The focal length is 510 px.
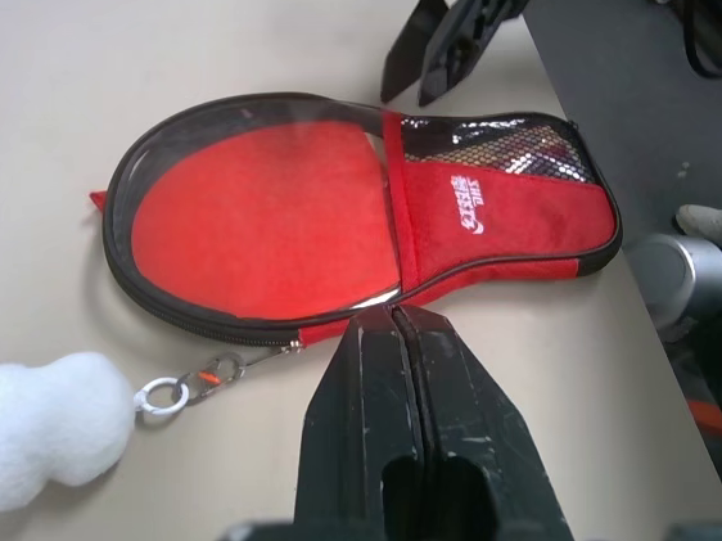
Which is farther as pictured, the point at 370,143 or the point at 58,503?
the point at 370,143

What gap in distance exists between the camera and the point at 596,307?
25.5 centimetres

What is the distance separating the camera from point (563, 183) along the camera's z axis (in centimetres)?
27.1

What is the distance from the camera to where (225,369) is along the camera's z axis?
0.757 ft

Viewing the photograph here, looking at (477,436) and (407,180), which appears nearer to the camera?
(477,436)

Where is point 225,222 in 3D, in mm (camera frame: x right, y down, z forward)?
(-71, -25, 262)

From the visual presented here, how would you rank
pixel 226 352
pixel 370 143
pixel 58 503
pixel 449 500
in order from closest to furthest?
pixel 449 500, pixel 58 503, pixel 226 352, pixel 370 143

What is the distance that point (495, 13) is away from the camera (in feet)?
0.921

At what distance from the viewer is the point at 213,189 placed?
10.88 inches

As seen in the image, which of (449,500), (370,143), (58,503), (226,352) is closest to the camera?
(449,500)

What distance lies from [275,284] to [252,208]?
0.053 m

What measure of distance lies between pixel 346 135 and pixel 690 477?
242 millimetres

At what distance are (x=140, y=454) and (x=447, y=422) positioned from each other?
18.5cm

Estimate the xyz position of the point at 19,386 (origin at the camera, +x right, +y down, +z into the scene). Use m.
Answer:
(-0.124, 0.042, 0.179)

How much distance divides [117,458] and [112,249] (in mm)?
101

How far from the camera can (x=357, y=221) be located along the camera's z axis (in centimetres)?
26.2

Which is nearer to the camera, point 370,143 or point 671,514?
point 671,514

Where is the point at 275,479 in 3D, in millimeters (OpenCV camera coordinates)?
(-35, 86, 204)

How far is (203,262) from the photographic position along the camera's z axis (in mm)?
245

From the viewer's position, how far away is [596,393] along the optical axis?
22.8 centimetres

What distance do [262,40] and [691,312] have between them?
34.0 cm

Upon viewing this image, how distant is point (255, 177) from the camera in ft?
0.927

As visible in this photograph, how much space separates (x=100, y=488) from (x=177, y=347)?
67mm
